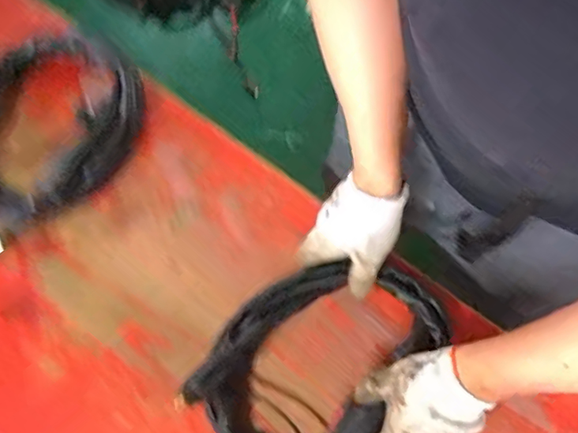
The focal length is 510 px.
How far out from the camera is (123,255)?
0.649 m

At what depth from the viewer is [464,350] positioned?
1.488ft

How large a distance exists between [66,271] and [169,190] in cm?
16.4

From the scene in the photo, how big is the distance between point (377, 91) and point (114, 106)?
38.3 centimetres

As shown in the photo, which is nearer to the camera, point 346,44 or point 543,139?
point 543,139

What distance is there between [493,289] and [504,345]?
7.80 inches

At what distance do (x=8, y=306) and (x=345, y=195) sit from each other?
1.422 feet

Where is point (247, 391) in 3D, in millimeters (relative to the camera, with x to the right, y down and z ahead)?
(-47, 199, 563)

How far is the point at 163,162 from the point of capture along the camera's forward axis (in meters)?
0.690

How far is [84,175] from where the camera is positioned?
0.681 metres

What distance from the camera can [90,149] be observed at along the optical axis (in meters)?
0.689

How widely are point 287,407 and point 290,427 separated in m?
0.023

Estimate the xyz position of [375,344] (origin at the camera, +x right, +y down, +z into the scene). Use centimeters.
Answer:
(10.1, 14.9, 58.1)

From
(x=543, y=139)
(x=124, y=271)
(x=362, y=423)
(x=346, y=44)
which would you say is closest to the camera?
(x=543, y=139)

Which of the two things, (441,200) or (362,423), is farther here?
(441,200)

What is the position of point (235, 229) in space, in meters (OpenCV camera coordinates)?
(-0.067, 0.019, 0.654)

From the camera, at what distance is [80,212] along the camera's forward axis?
0.669m

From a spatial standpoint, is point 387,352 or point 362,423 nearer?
point 362,423

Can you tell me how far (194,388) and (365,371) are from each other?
0.636ft

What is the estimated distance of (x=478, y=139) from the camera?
455 millimetres

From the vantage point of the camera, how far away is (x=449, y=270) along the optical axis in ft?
2.145

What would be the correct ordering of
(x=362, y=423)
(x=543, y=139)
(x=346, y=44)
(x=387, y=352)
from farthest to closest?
1. (x=387, y=352)
2. (x=362, y=423)
3. (x=346, y=44)
4. (x=543, y=139)

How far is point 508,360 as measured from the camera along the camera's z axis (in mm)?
419
